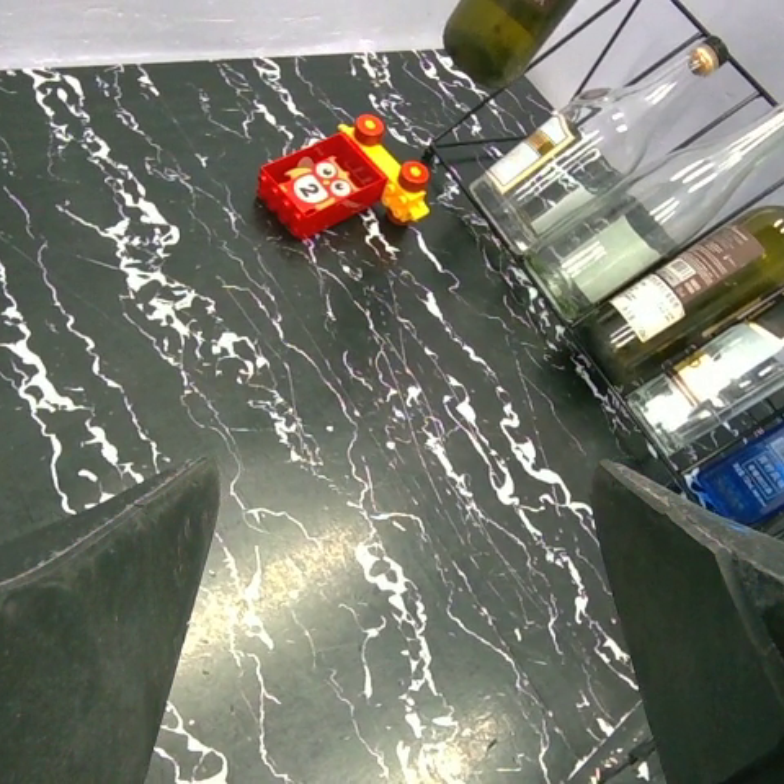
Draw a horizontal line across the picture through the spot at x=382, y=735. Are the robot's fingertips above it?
Yes.
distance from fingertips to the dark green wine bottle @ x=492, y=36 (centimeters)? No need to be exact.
Distance is 45cm.
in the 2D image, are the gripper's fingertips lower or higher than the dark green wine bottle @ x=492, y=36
In the 2D image, the gripper's fingertips appear lower than the dark green wine bottle @ x=492, y=36.
